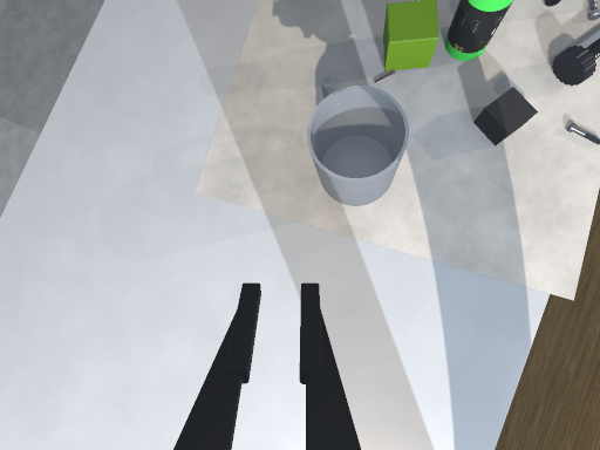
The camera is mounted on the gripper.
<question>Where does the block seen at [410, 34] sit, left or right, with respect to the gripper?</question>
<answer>right</answer>
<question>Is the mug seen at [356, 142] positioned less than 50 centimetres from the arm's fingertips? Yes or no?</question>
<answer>yes</answer>
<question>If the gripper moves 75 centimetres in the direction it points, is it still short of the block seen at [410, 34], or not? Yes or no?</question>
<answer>no</answer>
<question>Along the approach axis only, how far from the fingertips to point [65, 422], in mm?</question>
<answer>113 millimetres</answer>
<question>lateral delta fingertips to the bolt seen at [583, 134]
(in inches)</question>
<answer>right by 11.9 inches</answer>
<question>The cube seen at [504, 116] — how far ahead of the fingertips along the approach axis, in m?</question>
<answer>0.262 metres</answer>
